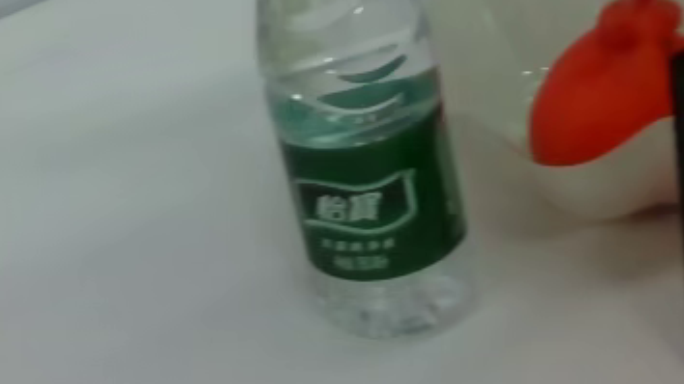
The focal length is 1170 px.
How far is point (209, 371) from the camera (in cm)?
43.5
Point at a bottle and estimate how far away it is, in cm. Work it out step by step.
Position in the image: (344, 54)
Opposite edges: (266, 100), (435, 65)
Apparent size = sqrt((435 - 266)^2 + (100 - 65)^2) = 173 px
Actual size: about 5.7 cm
Distance from the camera = focal length * actual size / apparent size = 1170 * 5.7 / 173 = 38.5 cm
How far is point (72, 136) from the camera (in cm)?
66.9
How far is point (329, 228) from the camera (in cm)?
40.6
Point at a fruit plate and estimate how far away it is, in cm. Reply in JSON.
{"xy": [505, 20], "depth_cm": 56.6}
